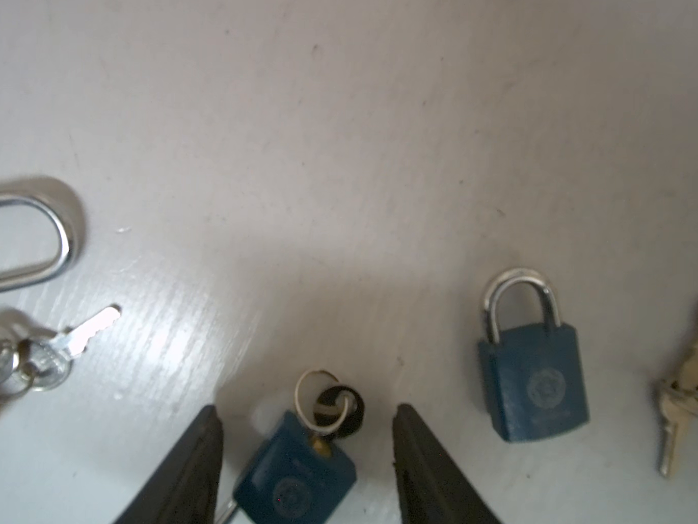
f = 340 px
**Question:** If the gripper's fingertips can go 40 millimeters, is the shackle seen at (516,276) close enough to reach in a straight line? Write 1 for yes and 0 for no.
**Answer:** 0

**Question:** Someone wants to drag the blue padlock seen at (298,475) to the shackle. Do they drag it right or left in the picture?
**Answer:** right

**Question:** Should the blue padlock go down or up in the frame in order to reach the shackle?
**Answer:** up

